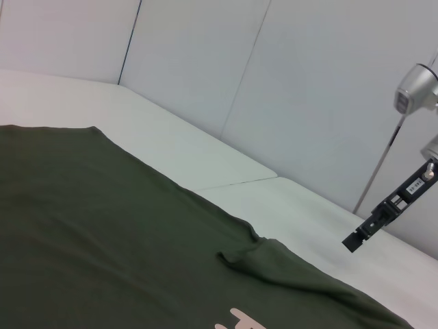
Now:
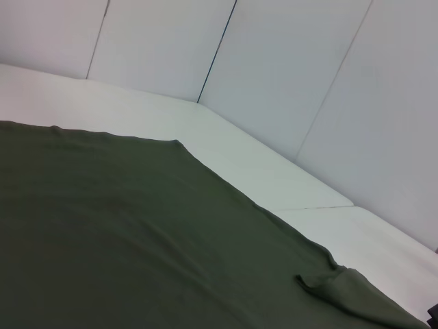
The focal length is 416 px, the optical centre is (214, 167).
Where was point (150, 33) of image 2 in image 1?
[57, 14]
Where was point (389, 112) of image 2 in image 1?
[303, 83]
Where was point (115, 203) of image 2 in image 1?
[23, 201]
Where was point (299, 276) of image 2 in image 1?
[220, 253]
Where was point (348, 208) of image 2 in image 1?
[272, 180]
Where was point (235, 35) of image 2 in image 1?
[150, 12]
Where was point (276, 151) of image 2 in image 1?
[201, 129]
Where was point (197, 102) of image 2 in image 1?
[118, 84]
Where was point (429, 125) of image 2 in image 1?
[339, 94]
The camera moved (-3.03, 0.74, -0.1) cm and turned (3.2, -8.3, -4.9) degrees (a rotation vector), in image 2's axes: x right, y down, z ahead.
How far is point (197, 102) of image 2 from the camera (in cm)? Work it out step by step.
Match in image 1: (118, 84)
Lens distortion: small
With the camera's turn undone = (118, 84) rotated by (-3.2, 8.3, 4.9) degrees = (187, 104)
Shift in x = 187 - 197 = -10 px
Pixels from centre = 187 - 214 = -27 px
Depth = (focal length * move right - pixels from centre * move ahead) / shift = (416 * (-3.03) - (-27) * (-0.1)) / (-10) = (-1260.48 - 2.7) / (-10) = -1263.18 / (-10) = 126.3 cm
